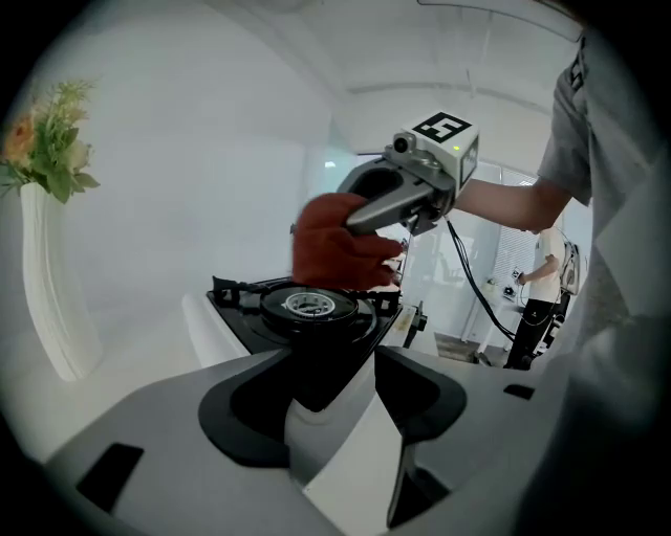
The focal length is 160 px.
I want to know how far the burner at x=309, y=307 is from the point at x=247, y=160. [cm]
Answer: around 106.1cm
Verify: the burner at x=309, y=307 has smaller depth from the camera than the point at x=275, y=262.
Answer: yep
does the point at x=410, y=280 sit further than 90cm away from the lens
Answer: yep
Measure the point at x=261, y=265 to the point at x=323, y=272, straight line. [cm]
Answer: around 107.2cm
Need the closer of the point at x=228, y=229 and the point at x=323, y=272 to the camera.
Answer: the point at x=323, y=272
